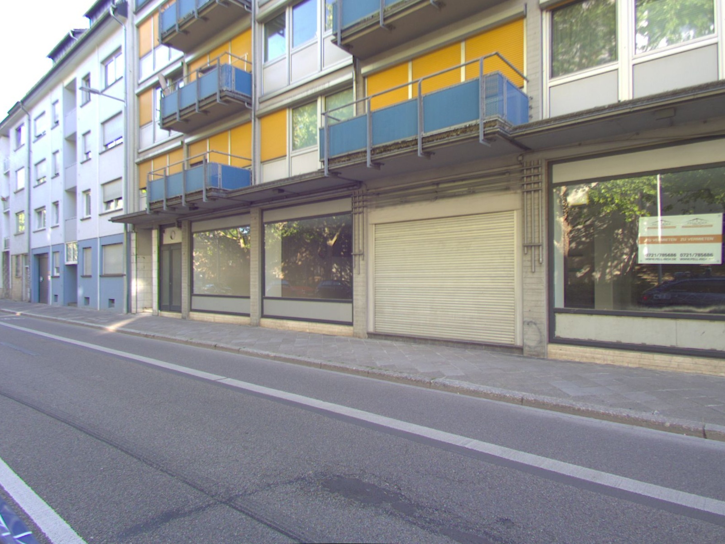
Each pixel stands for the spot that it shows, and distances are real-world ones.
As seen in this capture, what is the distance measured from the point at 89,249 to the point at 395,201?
1839 cm

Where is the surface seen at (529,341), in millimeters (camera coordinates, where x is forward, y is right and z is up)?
(8071, 2927, -1188)

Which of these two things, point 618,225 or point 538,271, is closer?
point 538,271

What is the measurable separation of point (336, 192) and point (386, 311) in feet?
10.0

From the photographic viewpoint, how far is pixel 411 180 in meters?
9.67

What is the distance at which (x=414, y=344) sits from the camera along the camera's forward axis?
9.58 meters

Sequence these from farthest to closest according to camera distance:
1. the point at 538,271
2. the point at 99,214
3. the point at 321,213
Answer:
the point at 99,214
the point at 321,213
the point at 538,271

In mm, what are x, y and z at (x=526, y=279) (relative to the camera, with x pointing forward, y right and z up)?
(8144, 2909, -127)

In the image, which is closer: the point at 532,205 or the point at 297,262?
the point at 532,205

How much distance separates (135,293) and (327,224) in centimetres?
984

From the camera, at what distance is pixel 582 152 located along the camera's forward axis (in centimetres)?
764

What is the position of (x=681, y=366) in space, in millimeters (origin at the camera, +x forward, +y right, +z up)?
(6764, 4631, -1329)

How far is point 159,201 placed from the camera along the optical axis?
13.9 meters

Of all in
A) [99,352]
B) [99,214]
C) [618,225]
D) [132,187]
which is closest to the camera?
[99,352]

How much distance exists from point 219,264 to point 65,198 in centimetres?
1387

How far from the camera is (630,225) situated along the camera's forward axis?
548 inches

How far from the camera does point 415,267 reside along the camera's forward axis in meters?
9.73

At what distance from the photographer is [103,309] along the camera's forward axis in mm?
20178

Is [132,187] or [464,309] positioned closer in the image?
[464,309]

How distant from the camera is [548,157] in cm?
790

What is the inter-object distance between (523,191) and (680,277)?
14.1 m

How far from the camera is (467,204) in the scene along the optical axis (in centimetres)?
897

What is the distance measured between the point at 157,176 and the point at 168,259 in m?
3.19
